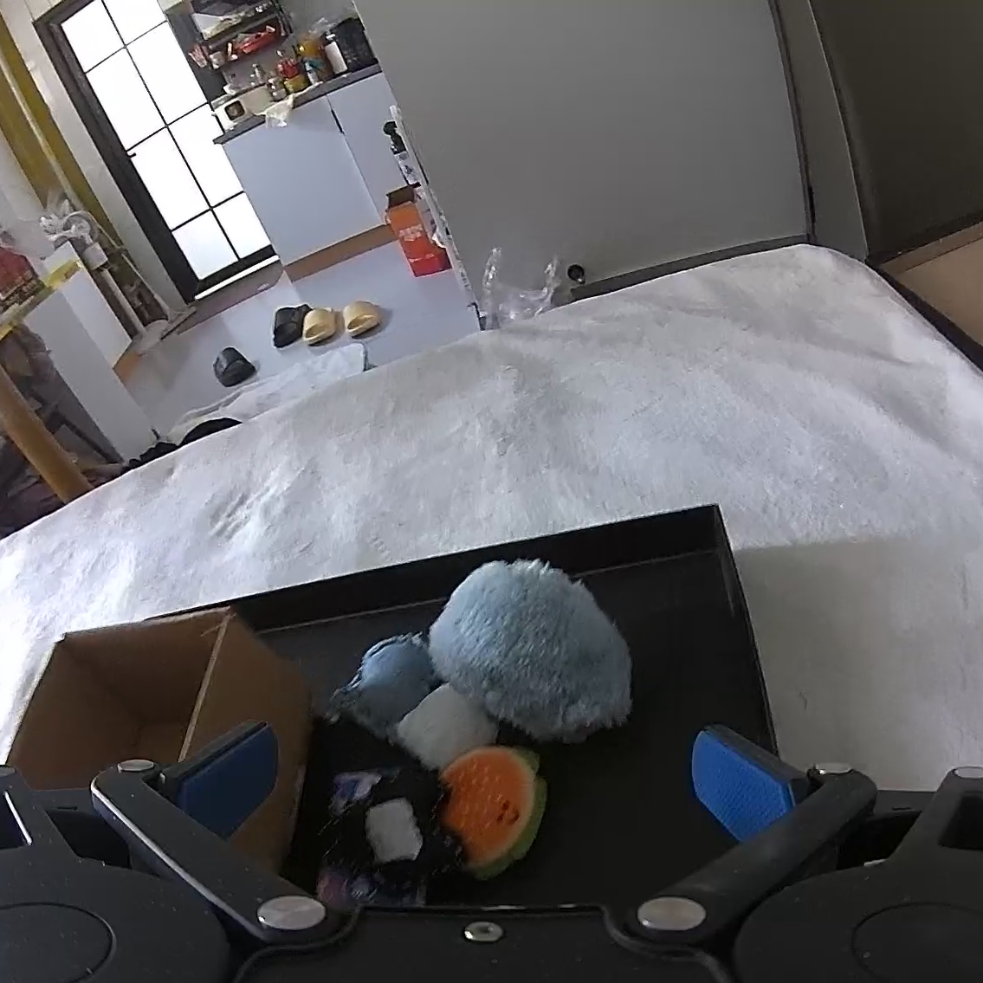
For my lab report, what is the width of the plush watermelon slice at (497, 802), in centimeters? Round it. approximately 4 centimeters
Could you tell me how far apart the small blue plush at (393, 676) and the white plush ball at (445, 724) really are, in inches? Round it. approximately 2 inches
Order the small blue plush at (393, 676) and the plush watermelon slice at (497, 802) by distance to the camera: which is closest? the plush watermelon slice
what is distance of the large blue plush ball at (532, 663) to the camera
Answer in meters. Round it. approximately 0.25 meters
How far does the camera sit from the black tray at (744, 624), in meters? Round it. approximately 0.27 meters
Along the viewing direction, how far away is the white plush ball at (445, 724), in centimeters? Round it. approximately 28 centimeters
